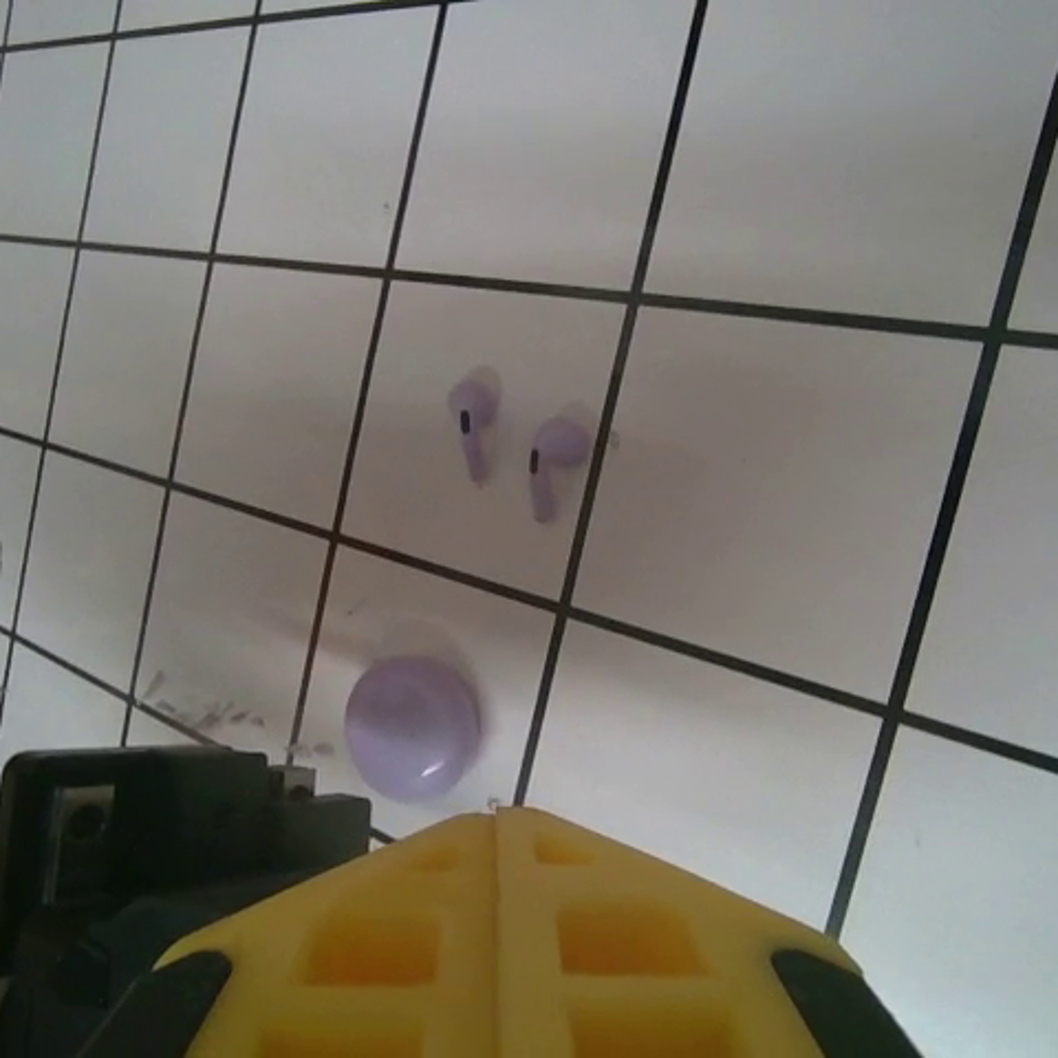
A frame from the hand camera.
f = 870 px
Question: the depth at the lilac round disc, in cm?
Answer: Approximately 28.7 cm.

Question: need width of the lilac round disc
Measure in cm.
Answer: Approximately 4.8 cm.

